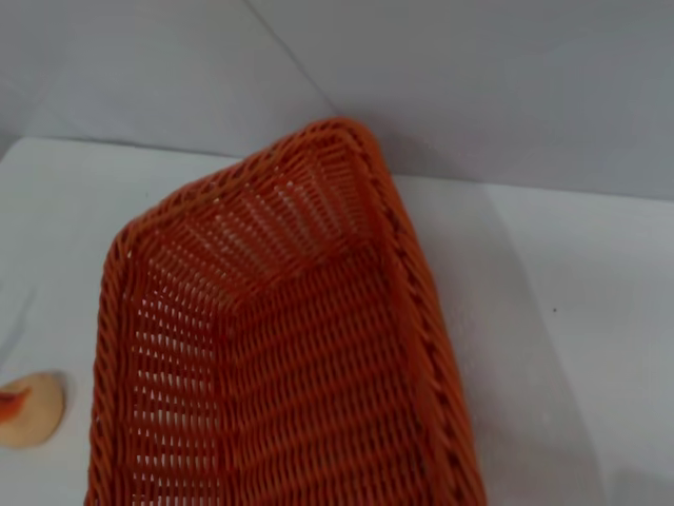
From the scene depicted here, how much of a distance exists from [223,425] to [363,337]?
4.32 inches

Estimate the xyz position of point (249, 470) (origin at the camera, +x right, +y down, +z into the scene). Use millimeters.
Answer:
(-58, 132, 393)

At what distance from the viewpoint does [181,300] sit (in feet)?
1.438

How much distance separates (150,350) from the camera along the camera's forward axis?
15.95 inches

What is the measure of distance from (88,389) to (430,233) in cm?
29.8

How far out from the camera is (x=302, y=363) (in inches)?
16.22

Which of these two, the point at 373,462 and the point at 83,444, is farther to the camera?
the point at 83,444

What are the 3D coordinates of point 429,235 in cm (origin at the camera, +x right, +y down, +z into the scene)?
(5.6, -1.2, 41.7)

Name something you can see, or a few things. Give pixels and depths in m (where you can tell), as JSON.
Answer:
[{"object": "basket", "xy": [274, 220], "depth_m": 0.423}, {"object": "pastry", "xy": [31, 409]}]

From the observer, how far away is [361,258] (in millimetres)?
429

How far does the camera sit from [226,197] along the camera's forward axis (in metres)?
0.401

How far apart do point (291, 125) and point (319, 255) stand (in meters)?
0.093

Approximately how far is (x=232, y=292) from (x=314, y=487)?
15.5 cm

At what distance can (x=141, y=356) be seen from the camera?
398mm

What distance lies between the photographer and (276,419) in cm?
40.1

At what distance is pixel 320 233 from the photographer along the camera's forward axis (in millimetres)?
434
